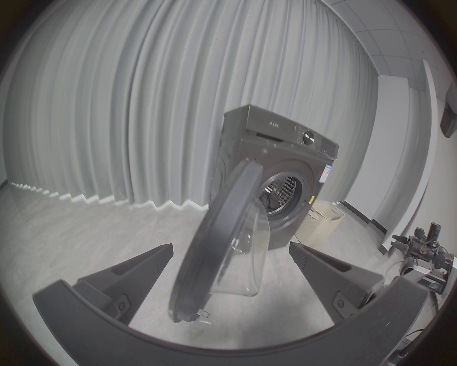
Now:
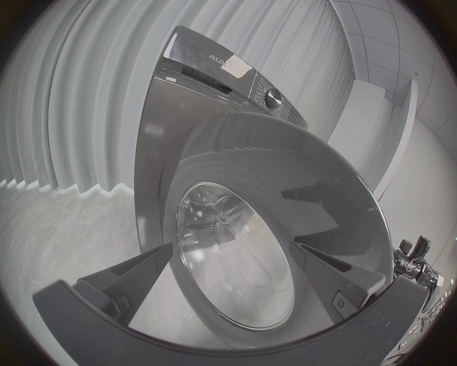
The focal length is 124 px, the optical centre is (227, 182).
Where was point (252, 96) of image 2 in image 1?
[295, 140]
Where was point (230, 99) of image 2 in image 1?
[283, 145]
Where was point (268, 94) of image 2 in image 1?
[305, 135]
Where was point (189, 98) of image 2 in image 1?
[260, 149]
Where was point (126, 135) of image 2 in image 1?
[197, 164]
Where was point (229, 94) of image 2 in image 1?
[282, 142]
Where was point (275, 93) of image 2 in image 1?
[310, 134]
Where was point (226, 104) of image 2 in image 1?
[281, 149]
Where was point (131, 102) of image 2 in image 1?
[200, 140]
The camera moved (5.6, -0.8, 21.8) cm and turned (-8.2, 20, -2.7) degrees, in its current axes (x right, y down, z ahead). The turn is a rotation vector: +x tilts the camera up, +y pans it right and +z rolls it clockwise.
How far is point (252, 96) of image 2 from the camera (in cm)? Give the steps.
In image 1: (295, 140)
Lens distortion: too large to triangulate
Estimated depth ≈ 27.5 cm
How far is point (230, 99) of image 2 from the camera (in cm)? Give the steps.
In image 1: (283, 145)
Lens distortion: too large to triangulate
Estimated depth ≈ 26.3 cm
